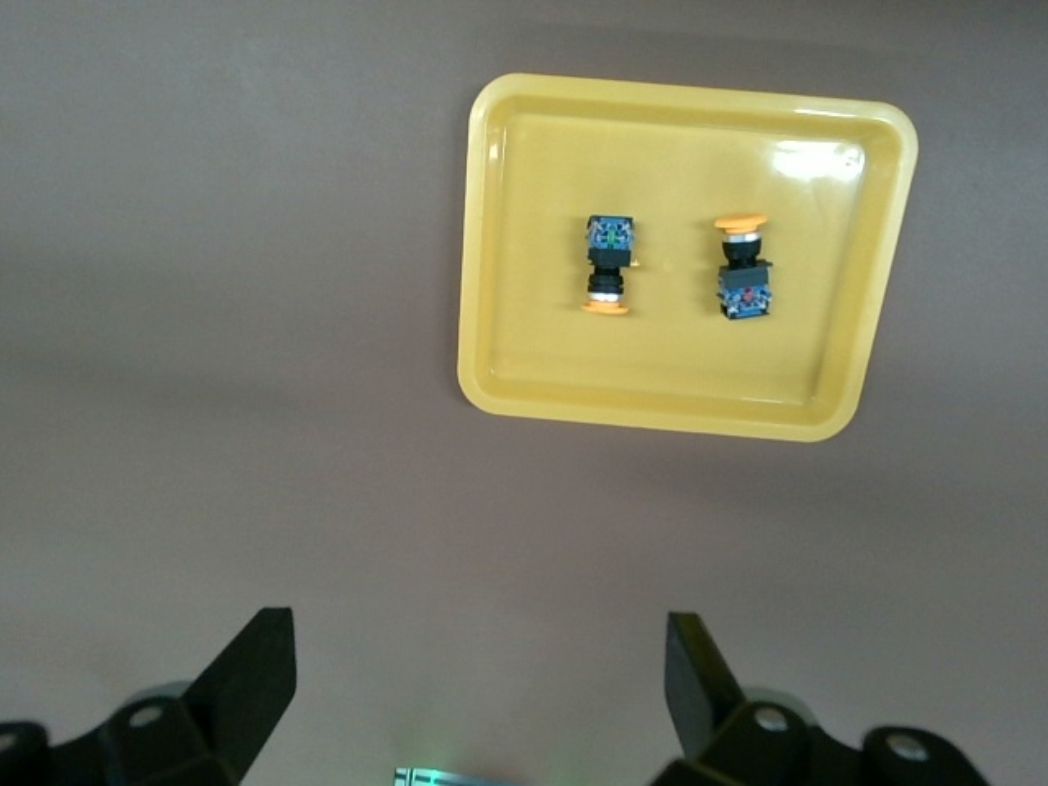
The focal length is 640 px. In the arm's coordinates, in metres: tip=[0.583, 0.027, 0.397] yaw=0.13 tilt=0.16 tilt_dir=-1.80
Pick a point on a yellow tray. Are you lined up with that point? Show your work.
Yellow tray: pixel (565, 148)
Going straight down, the gripper lands at: (537, 343)
Error right in the image ≈ 0.023 m
Error up in the image ≈ 0.157 m
Image right, in the arm's axes = (cos(yaw), sin(yaw)) = (cos(0.13), sin(0.13)) = (0.992, 0.130)
Image up, in the arm's axes = (-sin(yaw), cos(yaw)) = (-0.130, 0.992)
Move = error right * image right + error up * image up = 0.023 * (0.992, 0.130) + 0.157 * (-0.130, 0.992) = (0.002, 0.159) m
New position = tip + move = (0.583, 0.027) + (0.002, 0.159) = (0.585, 0.186) m
Length of the move = sqrt(0.002^2 + 0.159^2) = 0.159 m
Lined up (within 0.02 m)? 0.159 >= 0.02, so no
